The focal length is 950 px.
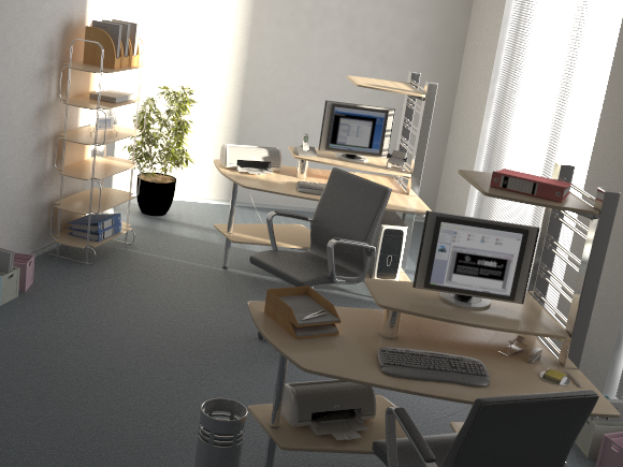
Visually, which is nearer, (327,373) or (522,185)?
(327,373)

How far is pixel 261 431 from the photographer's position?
192 inches

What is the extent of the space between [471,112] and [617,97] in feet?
8.38

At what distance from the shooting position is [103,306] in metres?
6.09

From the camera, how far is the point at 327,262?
5.99 m

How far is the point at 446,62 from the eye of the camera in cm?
860

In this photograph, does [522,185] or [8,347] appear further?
[8,347]

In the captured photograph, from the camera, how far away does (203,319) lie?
6.12m

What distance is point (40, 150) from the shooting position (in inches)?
258

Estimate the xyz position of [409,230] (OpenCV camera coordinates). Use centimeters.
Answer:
(72, -2, 703)

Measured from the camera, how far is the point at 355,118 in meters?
6.96

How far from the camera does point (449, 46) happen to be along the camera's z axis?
8.56m

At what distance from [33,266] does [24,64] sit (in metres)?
1.32

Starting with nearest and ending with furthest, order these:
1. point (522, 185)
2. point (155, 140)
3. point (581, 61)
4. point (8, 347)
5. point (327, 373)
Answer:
point (327, 373) → point (522, 185) → point (8, 347) → point (581, 61) → point (155, 140)

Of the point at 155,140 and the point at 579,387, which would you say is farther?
the point at 155,140

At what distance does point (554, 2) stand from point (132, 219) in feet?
12.4

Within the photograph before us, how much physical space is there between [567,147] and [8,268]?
3791 millimetres

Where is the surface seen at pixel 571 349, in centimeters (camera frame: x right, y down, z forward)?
(117, 52, 430)

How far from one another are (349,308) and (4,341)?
209 centimetres

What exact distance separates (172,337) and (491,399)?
2.98 meters

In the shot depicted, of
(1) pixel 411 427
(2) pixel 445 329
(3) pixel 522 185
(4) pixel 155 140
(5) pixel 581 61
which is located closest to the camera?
(1) pixel 411 427

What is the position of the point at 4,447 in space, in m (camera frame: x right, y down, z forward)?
(-1.41, 0.98, 4.40)

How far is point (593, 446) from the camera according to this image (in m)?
5.07
